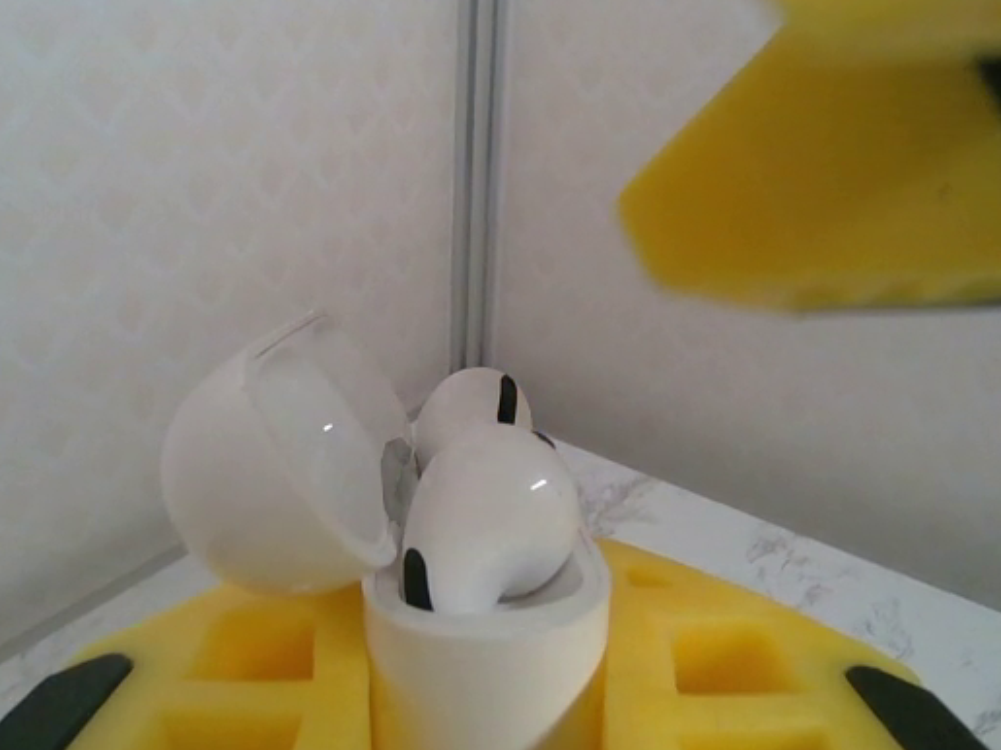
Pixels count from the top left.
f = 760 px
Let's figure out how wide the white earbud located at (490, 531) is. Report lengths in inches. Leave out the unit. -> 0.6
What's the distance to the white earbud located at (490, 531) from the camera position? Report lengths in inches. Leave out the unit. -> 2.4
